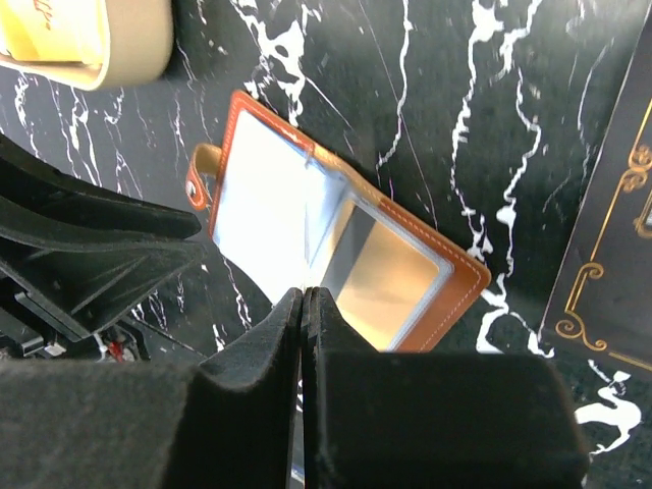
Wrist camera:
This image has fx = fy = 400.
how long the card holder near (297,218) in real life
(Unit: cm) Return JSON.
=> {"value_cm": 17.4}
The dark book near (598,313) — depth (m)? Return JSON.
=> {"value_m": 0.139}
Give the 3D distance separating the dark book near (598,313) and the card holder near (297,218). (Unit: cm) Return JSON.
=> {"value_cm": 13.7}
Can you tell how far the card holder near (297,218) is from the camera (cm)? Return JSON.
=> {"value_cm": 21.0}
